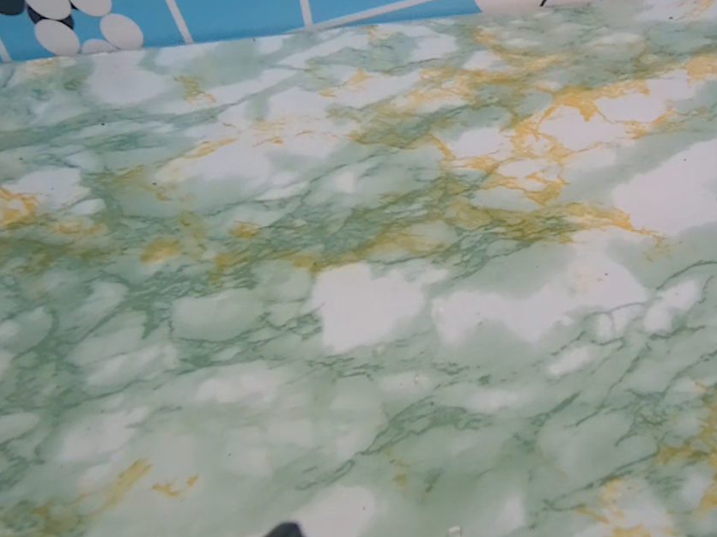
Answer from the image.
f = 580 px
Input: I'd like the distance from the camera to the point at (494, 84).
Output: Approx. 0.317 meters
Input: The point at (551, 426) is it farther from camera than the point at (21, 279)?
Output: No
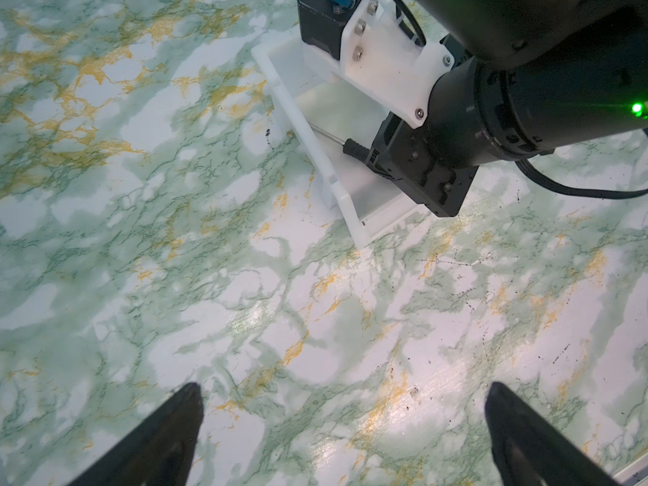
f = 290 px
Input: I'd like the distance from the camera to the point at (333, 471).
Output: Approx. 0.285 meters
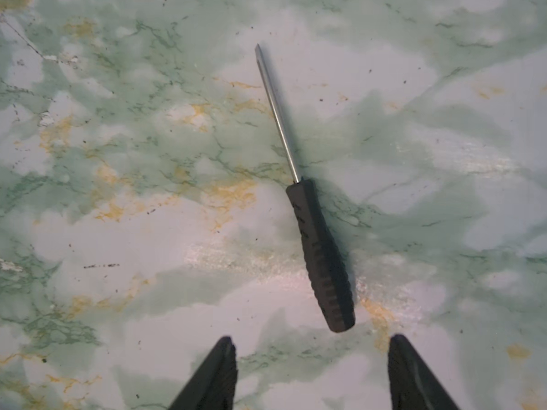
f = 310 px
Input: I'd like the distance from the camera to the point at (238, 43).
Output: Approx. 0.163 meters
